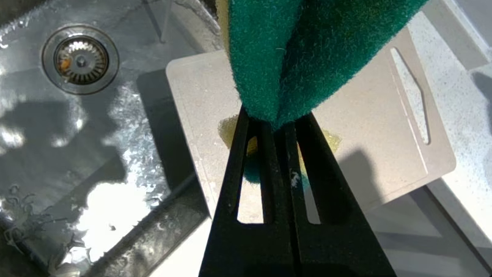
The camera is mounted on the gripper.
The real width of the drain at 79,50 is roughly one hundred twelve millimetres.
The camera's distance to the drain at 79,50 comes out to six hundred thirty-three millimetres.
